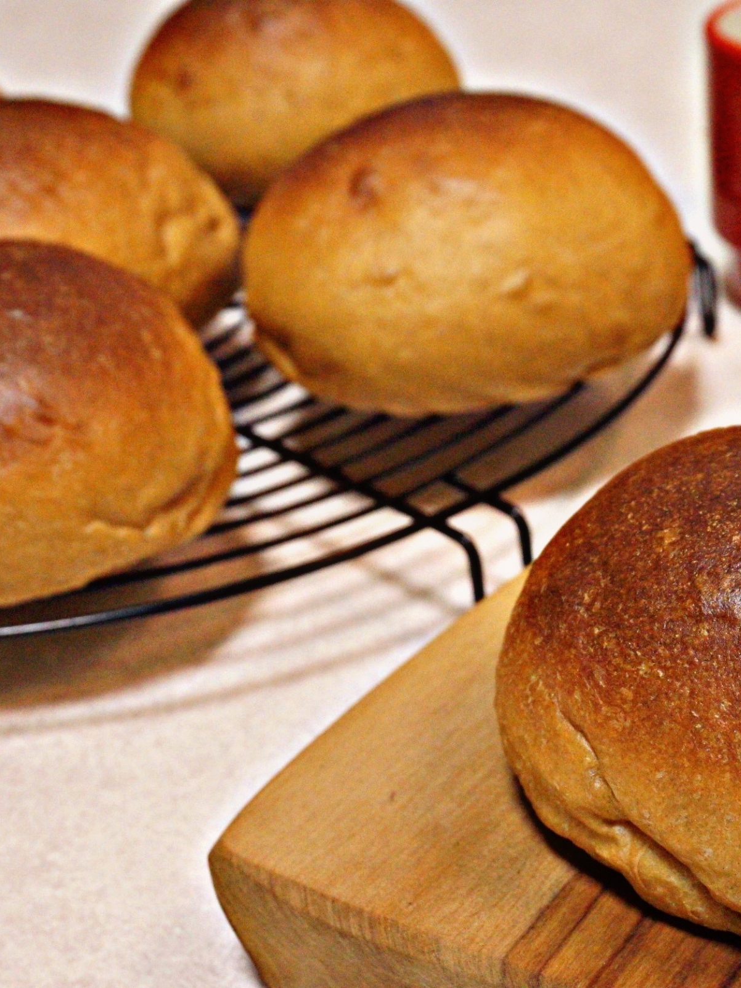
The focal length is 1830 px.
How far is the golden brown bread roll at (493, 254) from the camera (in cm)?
41.3
